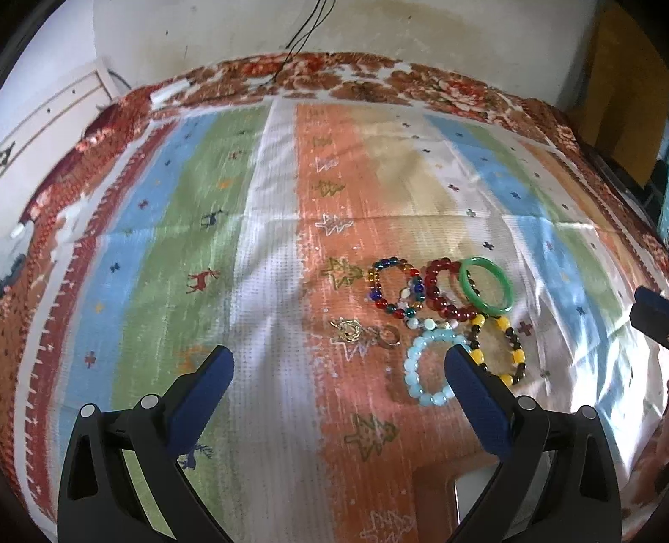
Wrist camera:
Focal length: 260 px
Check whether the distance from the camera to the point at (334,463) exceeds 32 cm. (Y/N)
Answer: N.
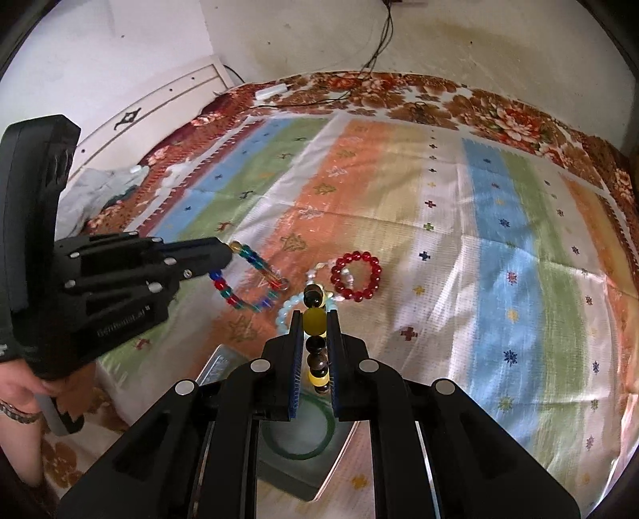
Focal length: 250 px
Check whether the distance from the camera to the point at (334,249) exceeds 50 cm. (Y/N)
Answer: N.
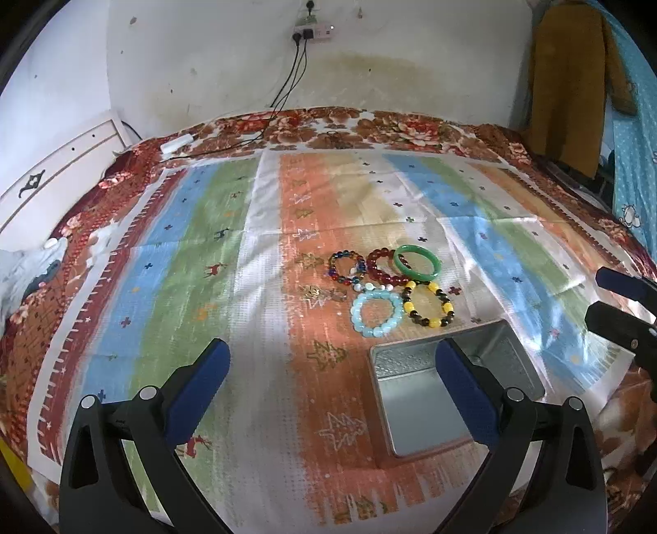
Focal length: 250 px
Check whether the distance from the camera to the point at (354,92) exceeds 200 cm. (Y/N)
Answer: N.
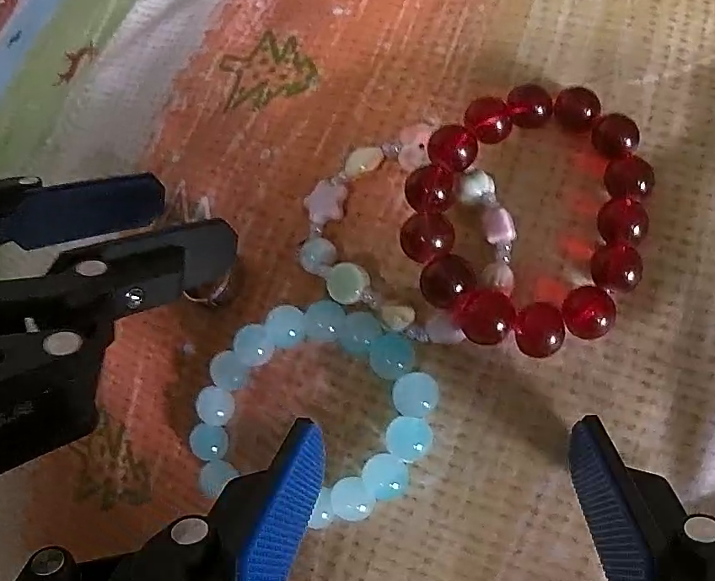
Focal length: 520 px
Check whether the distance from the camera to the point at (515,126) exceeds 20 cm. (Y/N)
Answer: N.
